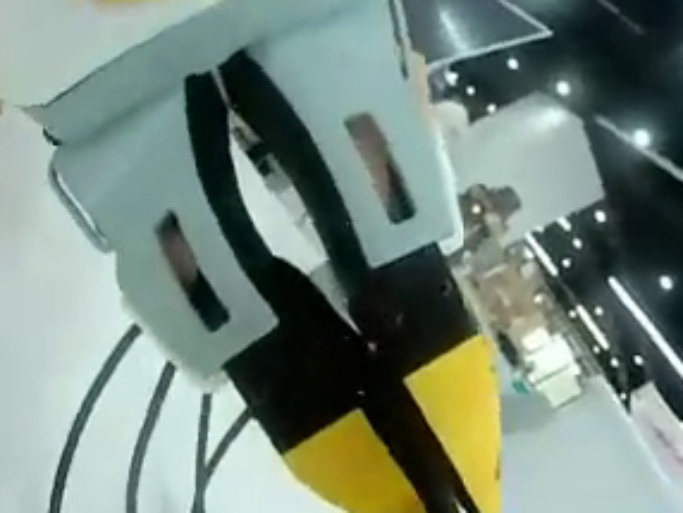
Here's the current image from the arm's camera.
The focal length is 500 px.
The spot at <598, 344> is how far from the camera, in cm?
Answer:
509.8
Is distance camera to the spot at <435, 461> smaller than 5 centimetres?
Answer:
no
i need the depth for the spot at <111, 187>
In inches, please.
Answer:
4.1
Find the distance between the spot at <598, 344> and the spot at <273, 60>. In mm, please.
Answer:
5857
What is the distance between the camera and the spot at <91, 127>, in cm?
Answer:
10.0
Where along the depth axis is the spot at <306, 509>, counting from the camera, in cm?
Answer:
31.1
